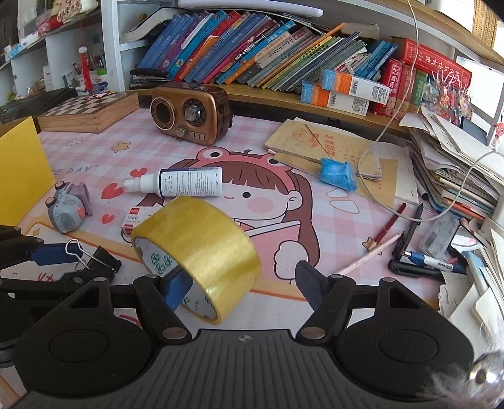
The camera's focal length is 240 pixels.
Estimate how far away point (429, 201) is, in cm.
28.2
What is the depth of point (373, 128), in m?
0.41
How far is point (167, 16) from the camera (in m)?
0.40
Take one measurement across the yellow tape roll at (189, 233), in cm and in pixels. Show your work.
Physical size ≈ 7.4 cm
Edges: (157, 212), (242, 296)
Size in pixels = sqrt((242 - 157)^2 + (296 - 212)^2) = 120 px
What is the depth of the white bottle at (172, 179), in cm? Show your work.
Physical size ≈ 3.0 cm
Edges: (172, 169), (173, 196)
Size in pixels = sqrt((173 - 172)^2 + (196 - 169)^2) = 27 px
Distance from the camera = focal length * physical size / size in pixels = 240 * 3.0 / 27 = 26.7 cm
